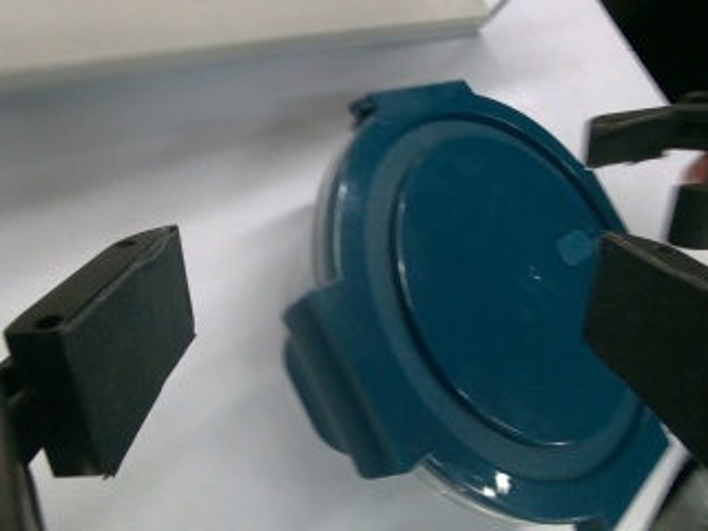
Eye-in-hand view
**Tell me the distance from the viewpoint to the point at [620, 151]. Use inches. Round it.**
9 in

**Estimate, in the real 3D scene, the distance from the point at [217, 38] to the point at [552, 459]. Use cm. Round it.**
20 cm

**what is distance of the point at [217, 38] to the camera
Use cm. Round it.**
20 cm

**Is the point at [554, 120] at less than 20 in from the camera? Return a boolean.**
true

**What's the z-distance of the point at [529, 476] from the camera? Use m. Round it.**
0.13 m

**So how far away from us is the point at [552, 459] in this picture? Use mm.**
140 mm

